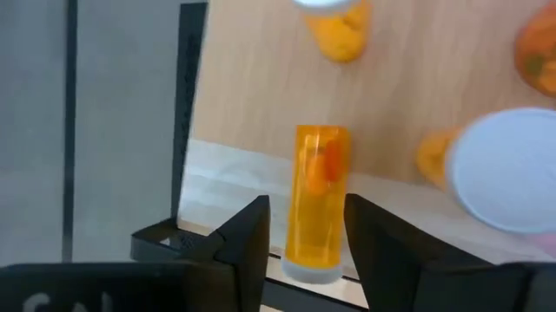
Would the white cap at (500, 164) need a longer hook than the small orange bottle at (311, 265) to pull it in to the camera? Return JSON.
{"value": "no"}
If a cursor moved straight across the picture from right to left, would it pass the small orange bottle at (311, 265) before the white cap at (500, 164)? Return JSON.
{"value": "no"}
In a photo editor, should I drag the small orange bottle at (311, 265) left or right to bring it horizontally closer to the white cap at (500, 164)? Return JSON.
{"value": "right"}
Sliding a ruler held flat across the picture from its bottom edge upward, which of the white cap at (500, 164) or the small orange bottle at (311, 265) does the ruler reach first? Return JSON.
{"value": "the small orange bottle"}
